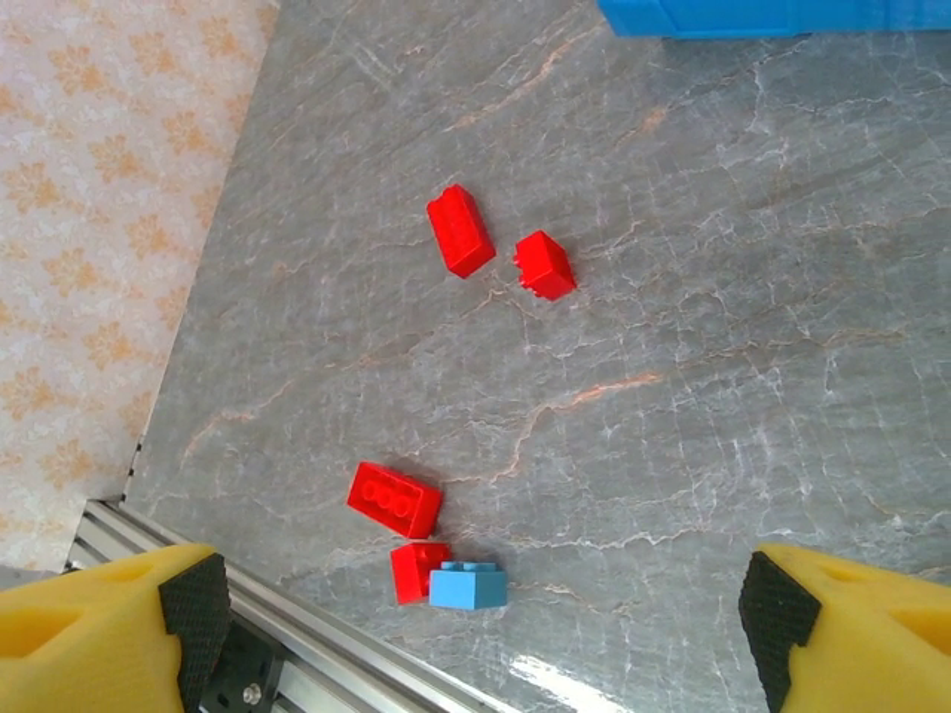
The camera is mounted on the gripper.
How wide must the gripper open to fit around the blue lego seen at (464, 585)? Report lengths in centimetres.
2.4
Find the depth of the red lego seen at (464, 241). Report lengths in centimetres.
40.6
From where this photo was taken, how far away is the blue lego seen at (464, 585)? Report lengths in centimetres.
31.8
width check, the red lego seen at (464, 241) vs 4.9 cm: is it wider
Nope
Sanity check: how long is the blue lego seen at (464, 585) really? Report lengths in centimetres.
4.3
